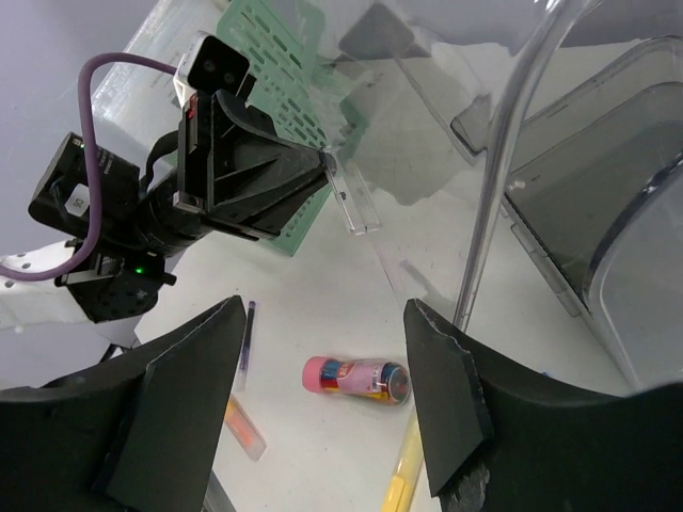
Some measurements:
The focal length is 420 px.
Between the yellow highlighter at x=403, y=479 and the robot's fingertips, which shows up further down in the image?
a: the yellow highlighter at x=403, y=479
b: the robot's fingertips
a
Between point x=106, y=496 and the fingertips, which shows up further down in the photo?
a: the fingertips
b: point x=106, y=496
b
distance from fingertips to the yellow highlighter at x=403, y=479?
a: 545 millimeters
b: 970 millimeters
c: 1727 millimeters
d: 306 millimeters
d
